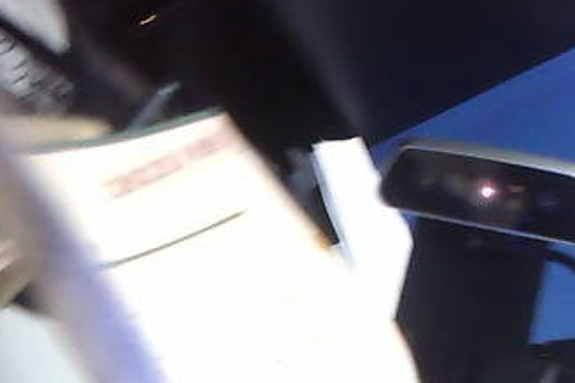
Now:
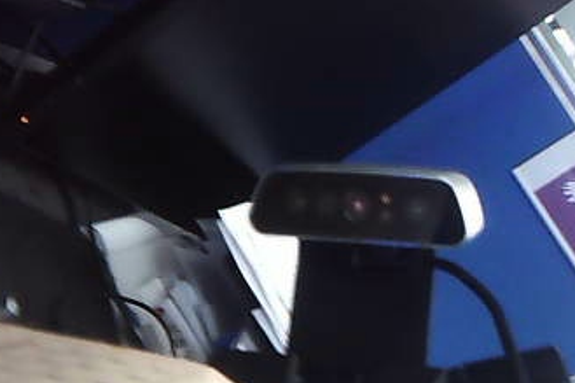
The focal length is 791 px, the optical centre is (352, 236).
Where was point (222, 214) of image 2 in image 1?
[316, 148]
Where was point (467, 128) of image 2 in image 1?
[560, 104]
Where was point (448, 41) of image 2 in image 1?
[561, 11]
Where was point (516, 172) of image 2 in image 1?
out of view
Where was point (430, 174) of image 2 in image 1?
moved
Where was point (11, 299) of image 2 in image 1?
hidden
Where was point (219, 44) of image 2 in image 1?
out of view
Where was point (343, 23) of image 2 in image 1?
out of view
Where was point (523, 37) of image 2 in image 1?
out of view
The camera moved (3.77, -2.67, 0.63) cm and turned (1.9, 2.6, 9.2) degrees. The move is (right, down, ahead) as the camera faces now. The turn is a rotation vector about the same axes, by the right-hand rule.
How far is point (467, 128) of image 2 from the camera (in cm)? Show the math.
Same point in image 1: (560, 104)
Lens distortion: small
Without the rotation = (560, 104) rotated by (-1.9, -2.6, -9.2) degrees = (500, 104)
Shift in x = 500 - 467 = 33 px
Pixels from centre = 500 - 352 = 148 px
Depth = (focal length × move right - pixels from centre × move ahead) / shift = (791 × 3.77 - 148 × 0.63) / 33 = (2982.07 - 93.24) / 33 = 2888.83 / 33 = 87.5 cm
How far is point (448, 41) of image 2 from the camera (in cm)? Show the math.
Same point in image 1: (561, 11)
Lens distortion: small
Without the rotation = (561, 11) rotated by (-1.9, -2.6, -9.2) degrees = (486, 14)
Shift in x = 486 - 448 = 38 px
Pixels from centre = 486 - 352 = 134 px
Depth = (focal length × move right - pixels from centre × move ahead) / shift = (791 × 3.77 - 134 × 0.63) / 38 = (2982.07 - 84.42) / 38 = 2897.65 / 38 = 76.3 cm
